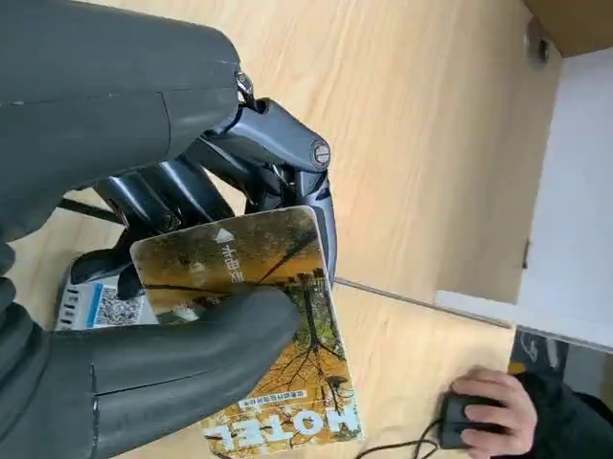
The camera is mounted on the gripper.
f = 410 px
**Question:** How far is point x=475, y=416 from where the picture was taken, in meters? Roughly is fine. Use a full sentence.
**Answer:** The distance between the lens and point x=475, y=416 is 0.40 m.

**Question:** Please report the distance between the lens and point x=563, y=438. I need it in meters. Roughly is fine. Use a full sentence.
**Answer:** In camera coordinates, point x=563, y=438 has a depth of 0.47 m.

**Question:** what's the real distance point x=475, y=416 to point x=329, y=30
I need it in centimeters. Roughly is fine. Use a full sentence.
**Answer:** Between point x=475, y=416 and point x=329, y=30, the distance is 37 cm.

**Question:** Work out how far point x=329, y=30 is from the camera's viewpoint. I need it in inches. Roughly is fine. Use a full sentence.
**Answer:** The z-distance from the camera to point x=329, y=30 is 11 in.

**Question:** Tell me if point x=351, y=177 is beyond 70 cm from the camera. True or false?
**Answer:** False.

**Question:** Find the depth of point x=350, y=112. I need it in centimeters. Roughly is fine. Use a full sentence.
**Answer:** Point x=350, y=112 lies at roughly 30 cm from the camera.

